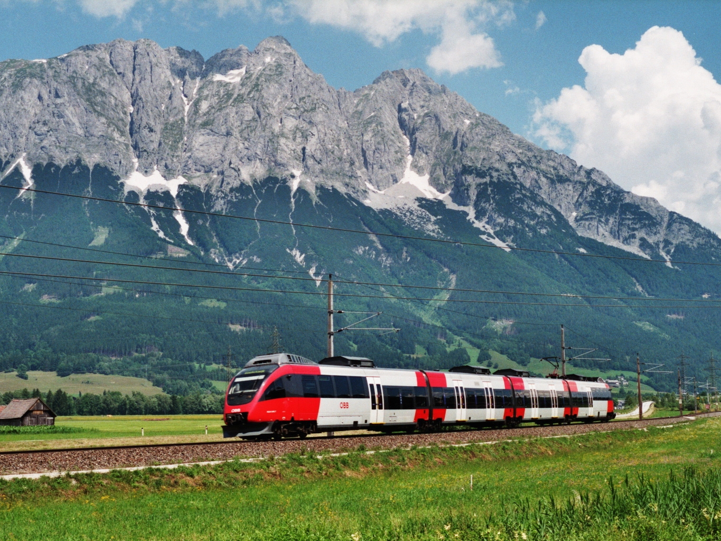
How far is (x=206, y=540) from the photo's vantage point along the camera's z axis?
19383 millimetres

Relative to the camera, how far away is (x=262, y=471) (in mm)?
34692

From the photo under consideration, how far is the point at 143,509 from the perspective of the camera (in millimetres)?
25725

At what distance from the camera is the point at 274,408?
1716 inches

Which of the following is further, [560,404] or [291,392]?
[560,404]

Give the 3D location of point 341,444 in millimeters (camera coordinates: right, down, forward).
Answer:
(-1104, 10095, 42739)

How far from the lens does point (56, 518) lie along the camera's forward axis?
23.6 m

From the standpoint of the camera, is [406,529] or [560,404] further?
[560,404]

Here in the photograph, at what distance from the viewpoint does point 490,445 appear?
1949 inches

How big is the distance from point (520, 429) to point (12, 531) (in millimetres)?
44031

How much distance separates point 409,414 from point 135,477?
26.4 metres

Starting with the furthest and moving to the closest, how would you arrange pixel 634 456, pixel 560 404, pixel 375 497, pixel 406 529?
1. pixel 560 404
2. pixel 634 456
3. pixel 375 497
4. pixel 406 529

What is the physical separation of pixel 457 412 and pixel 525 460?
10.8 metres

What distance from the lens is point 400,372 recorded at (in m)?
53.4

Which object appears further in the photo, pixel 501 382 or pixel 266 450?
pixel 501 382

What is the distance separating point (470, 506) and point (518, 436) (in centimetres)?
3219

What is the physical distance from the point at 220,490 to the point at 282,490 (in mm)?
2677

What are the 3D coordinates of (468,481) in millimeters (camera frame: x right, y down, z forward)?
(5125, 10010, 34893)

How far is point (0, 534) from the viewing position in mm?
20449

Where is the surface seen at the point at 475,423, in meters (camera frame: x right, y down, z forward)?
(9.84, 13.15, 63.01)

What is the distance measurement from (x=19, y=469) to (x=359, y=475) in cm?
1634

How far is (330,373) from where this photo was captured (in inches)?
1871

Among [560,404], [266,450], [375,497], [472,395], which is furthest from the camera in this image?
[560,404]
